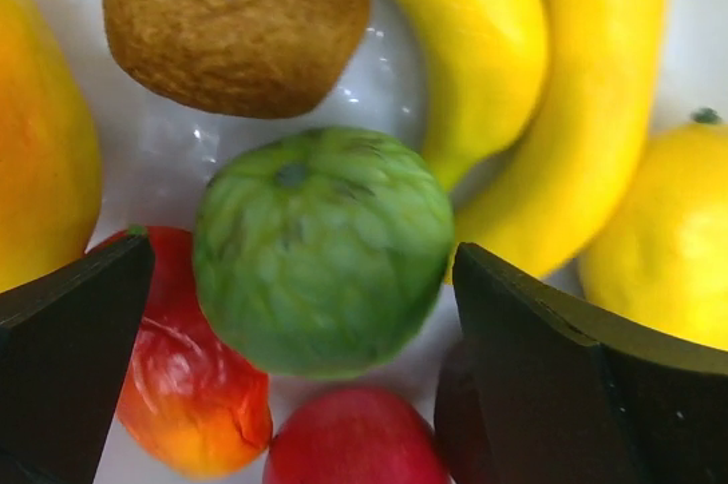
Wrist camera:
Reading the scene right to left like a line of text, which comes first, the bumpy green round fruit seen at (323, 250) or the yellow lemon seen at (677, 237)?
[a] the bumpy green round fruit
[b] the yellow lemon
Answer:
b
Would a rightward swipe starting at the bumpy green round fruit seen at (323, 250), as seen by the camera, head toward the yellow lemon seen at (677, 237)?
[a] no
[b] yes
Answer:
b
